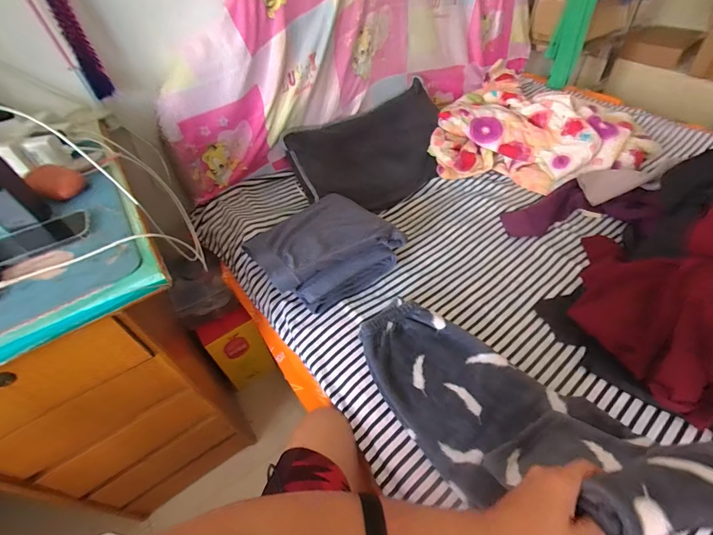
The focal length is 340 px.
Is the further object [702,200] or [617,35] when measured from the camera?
[617,35]

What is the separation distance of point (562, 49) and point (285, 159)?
119.3 centimetres

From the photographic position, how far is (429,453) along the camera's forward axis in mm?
577

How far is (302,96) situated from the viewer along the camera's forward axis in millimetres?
1034

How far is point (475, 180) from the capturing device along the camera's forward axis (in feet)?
3.661

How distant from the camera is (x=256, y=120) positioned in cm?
100.1

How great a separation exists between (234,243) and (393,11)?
855 mm

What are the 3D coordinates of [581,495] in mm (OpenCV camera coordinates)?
(223, 226, 342)

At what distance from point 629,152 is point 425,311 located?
865 millimetres

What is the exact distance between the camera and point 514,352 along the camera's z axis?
717 mm

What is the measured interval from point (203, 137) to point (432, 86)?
0.867 m

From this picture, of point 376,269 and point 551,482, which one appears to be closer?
point 551,482

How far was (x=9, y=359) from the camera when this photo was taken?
411 mm

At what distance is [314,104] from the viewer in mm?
1084

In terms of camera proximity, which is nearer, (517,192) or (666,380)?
(666,380)

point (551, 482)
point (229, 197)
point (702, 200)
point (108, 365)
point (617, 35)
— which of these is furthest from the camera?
point (617, 35)

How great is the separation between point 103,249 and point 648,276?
3.106 ft

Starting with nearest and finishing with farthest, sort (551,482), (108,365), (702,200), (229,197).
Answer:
(551,482) → (108,365) → (702,200) → (229,197)

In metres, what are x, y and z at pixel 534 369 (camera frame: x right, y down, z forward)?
(0.355, 0.204, 0.687)

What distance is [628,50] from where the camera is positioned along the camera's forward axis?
1.930 metres

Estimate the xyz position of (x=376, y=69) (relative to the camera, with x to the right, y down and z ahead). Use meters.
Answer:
(0.067, -0.658, 1.145)

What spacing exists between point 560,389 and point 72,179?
3.293ft

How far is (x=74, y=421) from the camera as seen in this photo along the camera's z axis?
598mm
